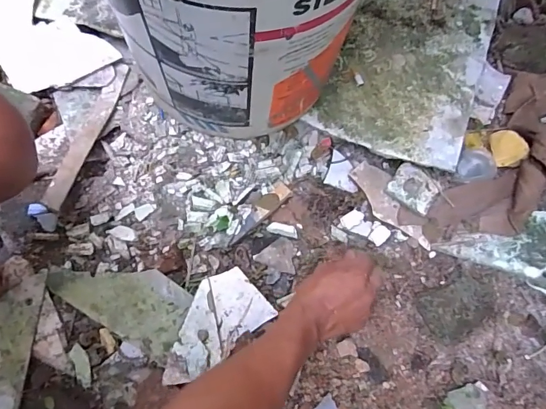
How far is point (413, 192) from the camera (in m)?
0.548
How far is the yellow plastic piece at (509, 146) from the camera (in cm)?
58.5
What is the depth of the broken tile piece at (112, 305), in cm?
49.4
